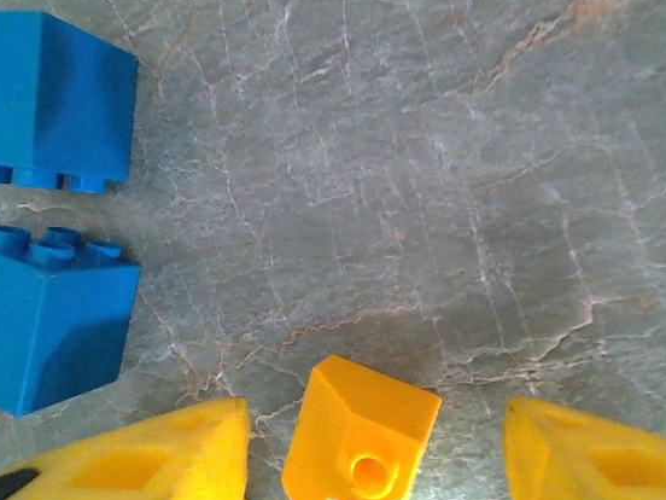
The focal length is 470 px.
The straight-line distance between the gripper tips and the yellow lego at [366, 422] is 0.004 meters.
